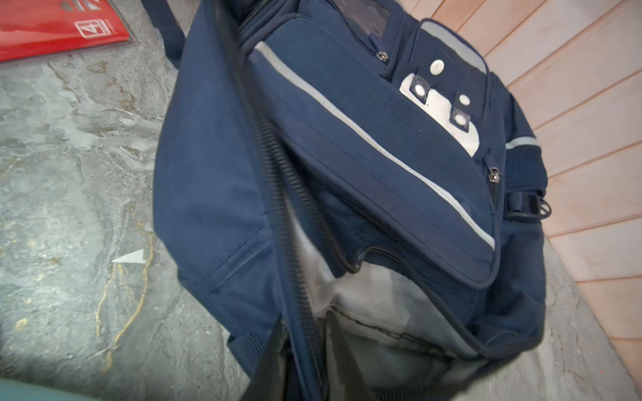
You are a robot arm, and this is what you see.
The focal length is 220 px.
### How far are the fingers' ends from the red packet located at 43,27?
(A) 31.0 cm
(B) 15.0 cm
A

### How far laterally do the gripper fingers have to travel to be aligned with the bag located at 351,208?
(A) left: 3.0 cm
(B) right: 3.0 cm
B

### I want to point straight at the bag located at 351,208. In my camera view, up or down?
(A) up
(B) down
A

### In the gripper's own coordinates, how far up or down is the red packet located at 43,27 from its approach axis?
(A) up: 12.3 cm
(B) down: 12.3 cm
A

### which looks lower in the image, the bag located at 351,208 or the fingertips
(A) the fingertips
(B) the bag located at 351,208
A

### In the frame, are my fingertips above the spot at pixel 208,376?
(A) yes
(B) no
A

